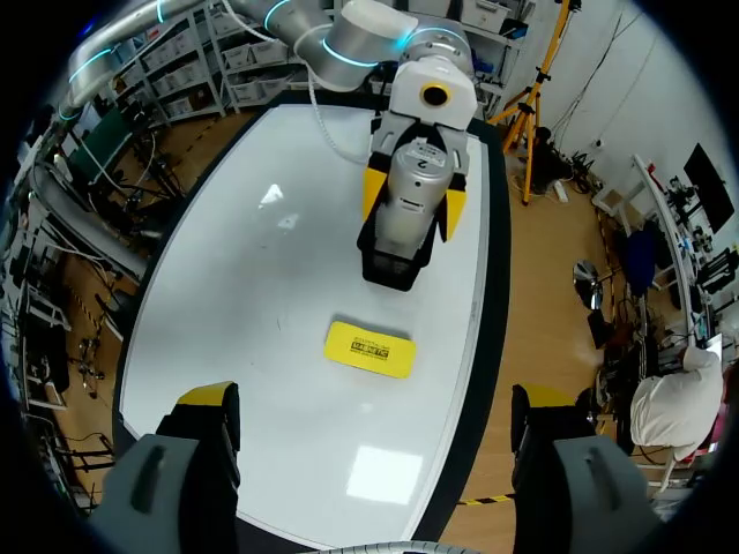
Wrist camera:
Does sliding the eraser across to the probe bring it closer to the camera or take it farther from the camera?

closer

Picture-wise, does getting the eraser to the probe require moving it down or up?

up

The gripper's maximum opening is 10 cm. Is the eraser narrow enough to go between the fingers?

Yes

